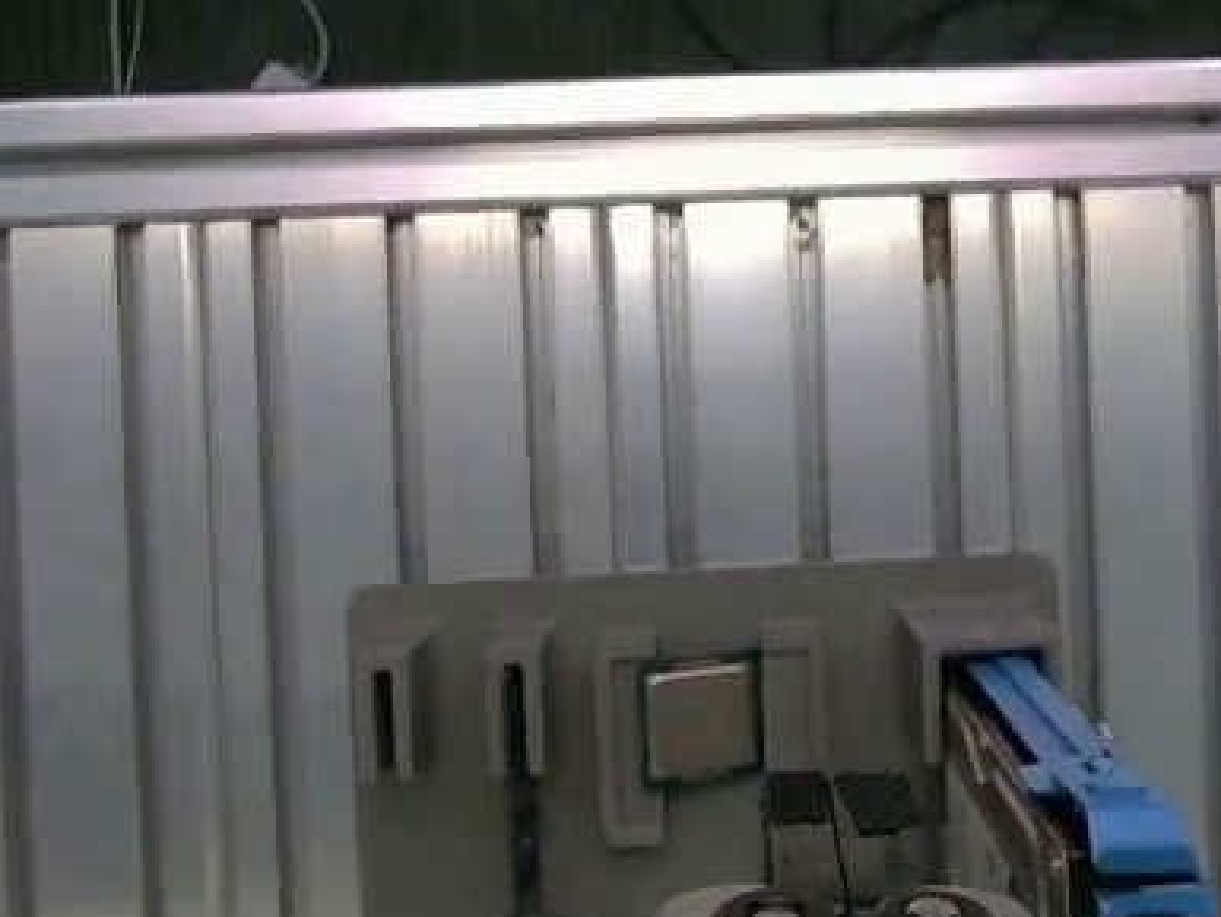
Prompt: If the robot grabbed the disk when it meant to grab the small silver chip near column 692, row 715, did it err to the left or right?
Response: right

Prompt: Numbering the items starting from the image's left edge, which gets number 1, the disk or the small silver chip near column 692, row 715?
Response: the small silver chip

Prompt: With two side-by-side cameras at this spot, which would have the smaller pixel offset between views: the small silver chip near column 692, row 715 or the disk?
Response: the small silver chip

Prompt: Suppose someone stood far beyond both objects, looking straight back toward the camera. Which would be nearer to them, the small silver chip near column 692, row 715 or the disk?
Response: the small silver chip

